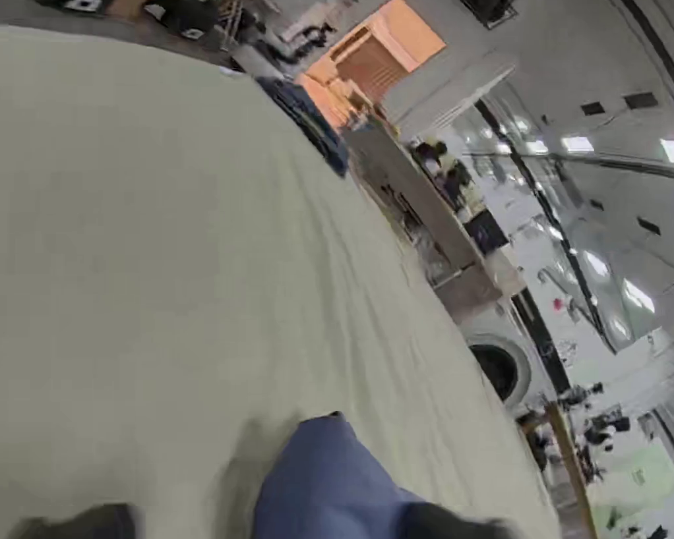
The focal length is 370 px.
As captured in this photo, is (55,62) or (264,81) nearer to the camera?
(55,62)

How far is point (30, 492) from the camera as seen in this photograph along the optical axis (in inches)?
3.33

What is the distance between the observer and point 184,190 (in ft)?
0.92

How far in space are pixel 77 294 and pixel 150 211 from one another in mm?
95

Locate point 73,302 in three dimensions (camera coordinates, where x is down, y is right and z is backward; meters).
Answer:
(0.011, -0.124, -0.148)

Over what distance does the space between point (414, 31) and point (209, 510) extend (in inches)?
266.91

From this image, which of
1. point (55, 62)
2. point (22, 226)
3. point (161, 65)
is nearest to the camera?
point (22, 226)

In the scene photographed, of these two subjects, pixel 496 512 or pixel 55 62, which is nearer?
pixel 55 62

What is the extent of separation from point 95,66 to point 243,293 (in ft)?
0.88

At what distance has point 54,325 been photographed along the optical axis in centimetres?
13.3

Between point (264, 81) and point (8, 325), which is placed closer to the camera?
point (8, 325)

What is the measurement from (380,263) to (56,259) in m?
0.55

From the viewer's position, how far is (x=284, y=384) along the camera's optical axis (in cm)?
24.5

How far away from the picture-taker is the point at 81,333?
0.14 meters

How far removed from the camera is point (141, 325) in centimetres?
17.6

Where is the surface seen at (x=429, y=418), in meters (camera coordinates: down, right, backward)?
(0.183, 0.124, -0.447)

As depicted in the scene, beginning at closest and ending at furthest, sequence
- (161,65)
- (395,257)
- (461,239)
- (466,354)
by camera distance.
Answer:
(161,65) < (395,257) < (466,354) < (461,239)

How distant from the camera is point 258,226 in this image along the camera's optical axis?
0.34m

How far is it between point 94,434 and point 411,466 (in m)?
0.30

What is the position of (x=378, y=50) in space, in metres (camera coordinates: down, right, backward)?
(-3.626, 0.812, -5.656)

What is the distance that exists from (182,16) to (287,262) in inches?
126.09

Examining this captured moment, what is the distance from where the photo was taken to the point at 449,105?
5.66m

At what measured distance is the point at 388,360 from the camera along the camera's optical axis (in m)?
0.42
